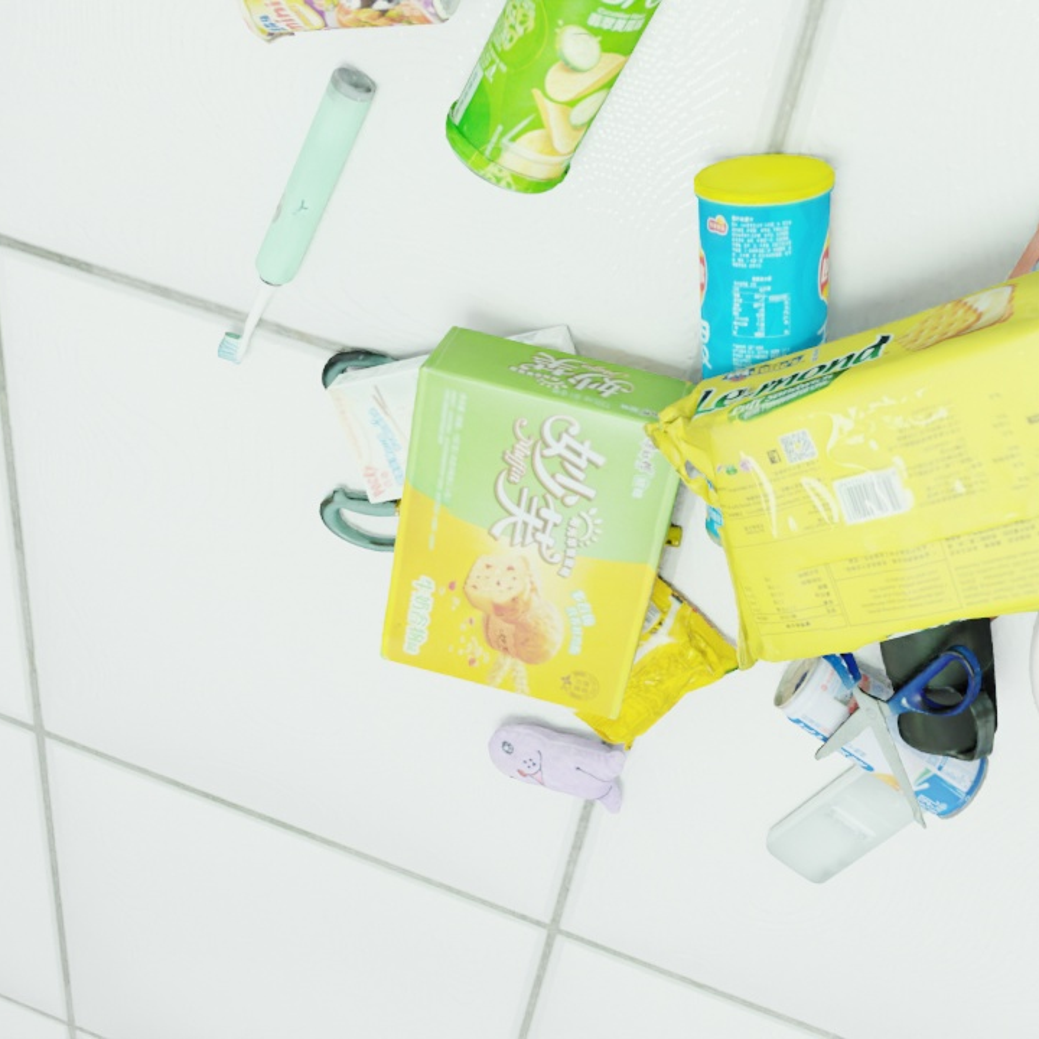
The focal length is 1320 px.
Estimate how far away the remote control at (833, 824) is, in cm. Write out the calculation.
Edge pixels: (779, 861), (897, 786)
Real span across the view ~ 9.9 cm
Span in pixels = sqrt((897 - 779)**2 + (861 - 786)**2) = 140 px
Distance from the camera = focal length * real span / span in pixels = 1320 * 9.9 / 140 = 93.3 cm
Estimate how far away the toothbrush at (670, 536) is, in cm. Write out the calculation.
Edge pixels: (397, 509), (684, 532)
Real span across the view ~ 18.8 cm
Span in pixels = sqrt((684 - 397)**2 + (532 - 509)**2) = 288 px
Distance from the camera = focal length * real span / span in pixels = 1320 * 18.8 / 288 = 86.2 cm
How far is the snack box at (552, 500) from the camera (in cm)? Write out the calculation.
Edge pixels: (570, 353), (493, 688)
Real span across the view ~ 20.7 cm
Span in pixels = sqrt((570 - 493)**2 + (688 - 353)**2) = 344 px
Distance from the camera = focal length * real span / span in pixels = 1320 * 20.7 / 344 = 79.4 cm
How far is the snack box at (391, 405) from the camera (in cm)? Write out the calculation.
Edge pixels: (346, 439), (576, 349)
Real span across the view ~ 15.4 cm
Span in pixels = sqrt((576 - 346)**2 + (439 - 349)**2) = 247 px
Distance from the camera = focal length * real span / span in pixels = 1320 * 15.4 / 247 = 82.3 cm
